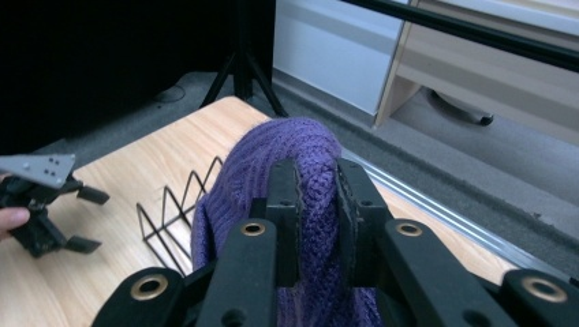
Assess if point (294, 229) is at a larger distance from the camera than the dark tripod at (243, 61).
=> No
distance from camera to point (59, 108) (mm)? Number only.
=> 1276
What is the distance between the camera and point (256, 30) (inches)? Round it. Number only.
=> 58
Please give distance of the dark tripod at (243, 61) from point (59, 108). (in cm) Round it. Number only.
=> 86
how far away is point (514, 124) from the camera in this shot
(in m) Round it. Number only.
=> 1.69
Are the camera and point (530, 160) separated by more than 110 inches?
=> No
